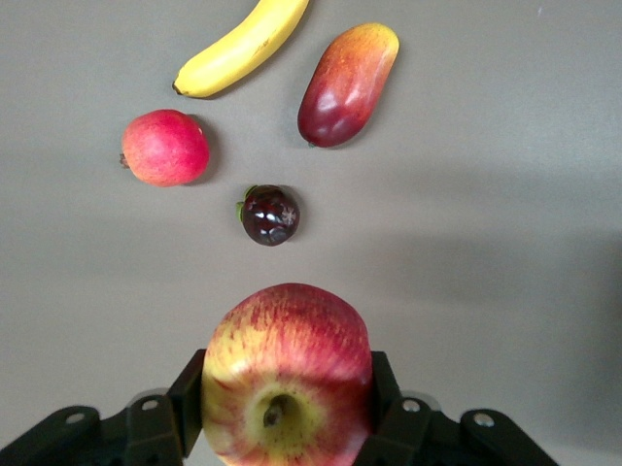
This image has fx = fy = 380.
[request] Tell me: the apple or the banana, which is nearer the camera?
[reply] The apple, it seems.
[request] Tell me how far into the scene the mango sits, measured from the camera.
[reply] Depth: 12.8 inches.
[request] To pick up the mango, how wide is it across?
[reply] My estimate is 2.5 inches.
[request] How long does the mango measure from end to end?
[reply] About 4.5 inches, I think.
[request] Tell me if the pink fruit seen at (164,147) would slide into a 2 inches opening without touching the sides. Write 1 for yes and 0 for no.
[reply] 0
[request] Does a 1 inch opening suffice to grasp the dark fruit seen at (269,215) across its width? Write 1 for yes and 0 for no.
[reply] 0
